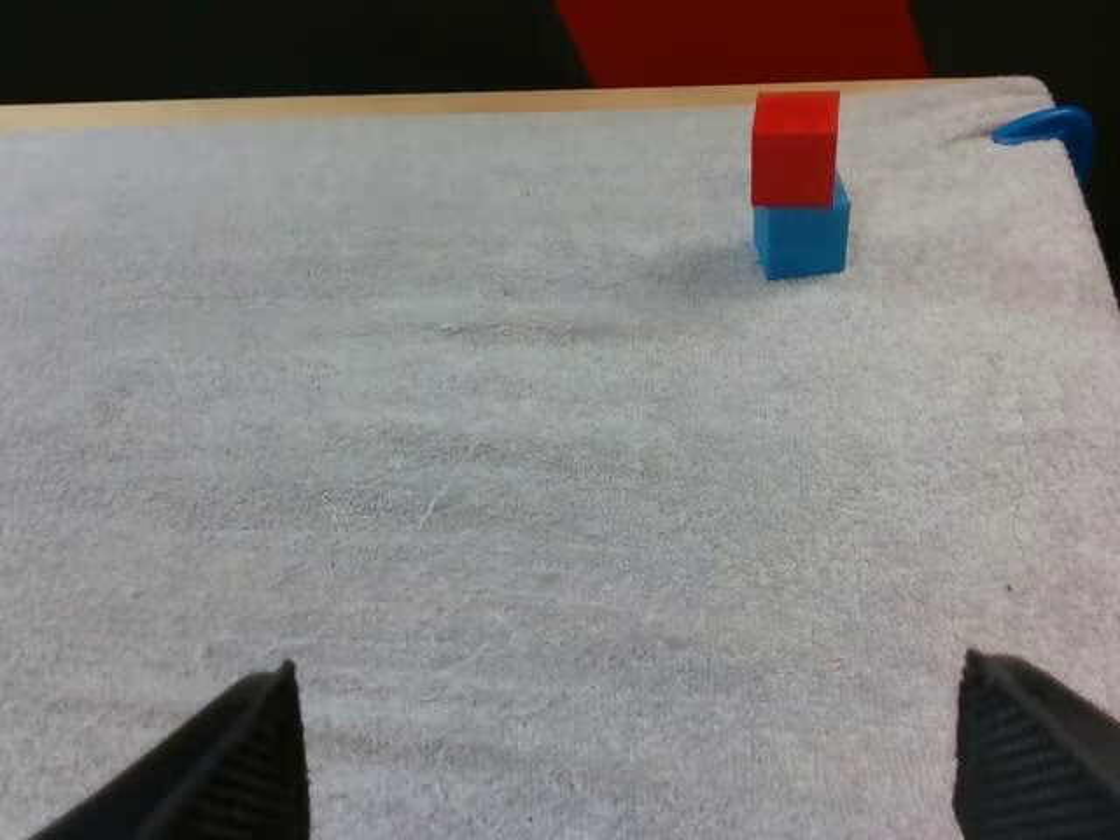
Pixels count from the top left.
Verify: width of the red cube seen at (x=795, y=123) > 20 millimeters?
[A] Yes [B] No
A
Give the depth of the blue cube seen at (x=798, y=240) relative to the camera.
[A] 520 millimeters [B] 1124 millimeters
A
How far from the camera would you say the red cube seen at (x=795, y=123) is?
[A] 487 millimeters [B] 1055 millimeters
A
